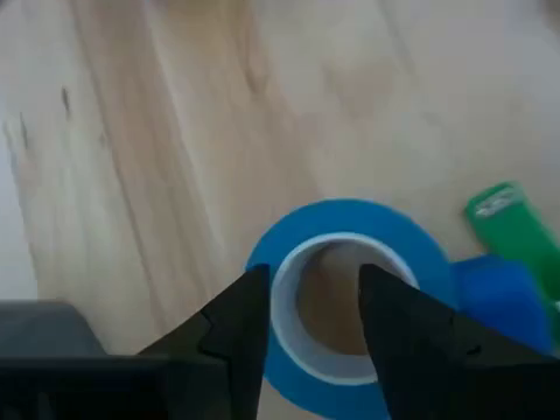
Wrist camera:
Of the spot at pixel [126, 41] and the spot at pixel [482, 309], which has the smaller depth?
The spot at pixel [482, 309]
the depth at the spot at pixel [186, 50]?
Approx. 15.6 centimeters
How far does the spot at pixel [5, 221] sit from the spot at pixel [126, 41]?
Approx. 10.0 centimeters
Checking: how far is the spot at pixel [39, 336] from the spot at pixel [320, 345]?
Approx. 10.3 centimeters
